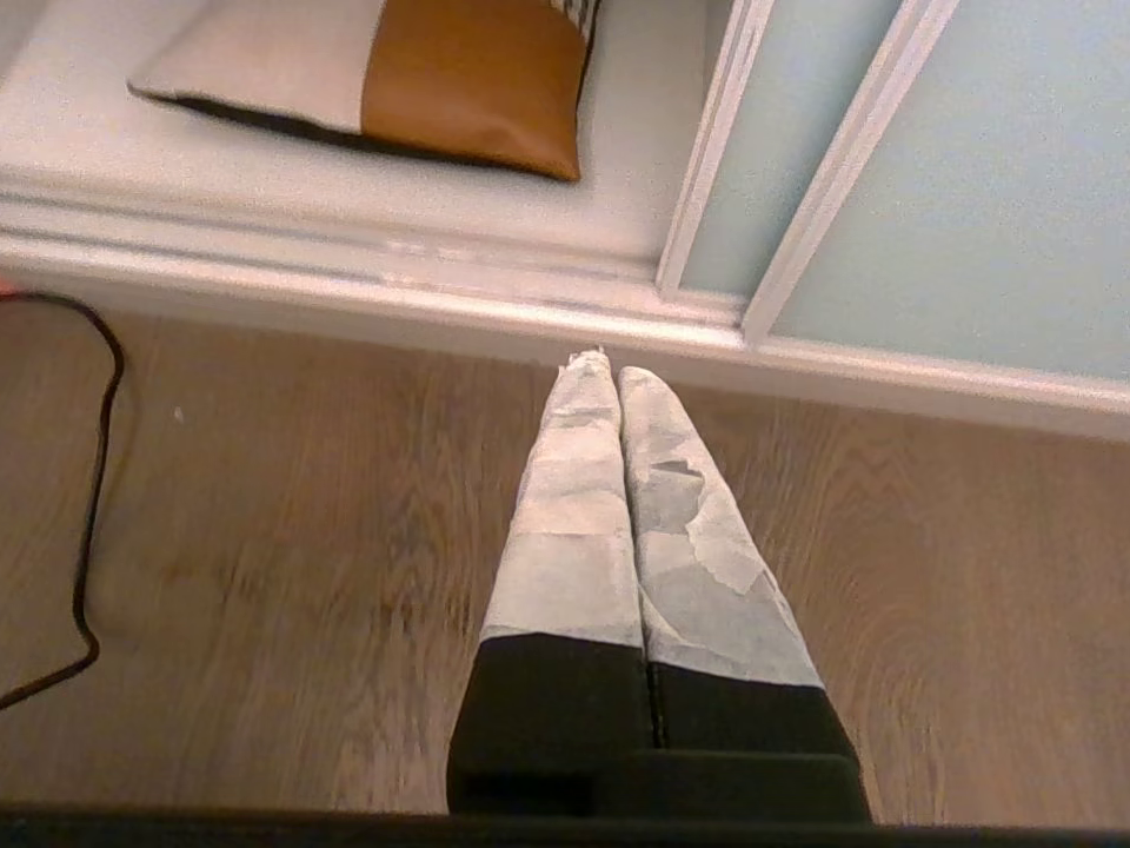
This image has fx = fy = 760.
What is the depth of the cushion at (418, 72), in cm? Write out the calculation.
Physical size ≈ 39.5 cm
Edge pixels: (168, 45), (580, 90)
Apparent size = √((580 - 168)² + (90 - 45)²) = 414 px
Depth = focal length · physical size / apparent size = 760 · 39.5 / 414 = 72.5 cm
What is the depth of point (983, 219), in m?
0.561
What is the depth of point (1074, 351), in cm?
69.8
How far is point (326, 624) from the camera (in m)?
0.692
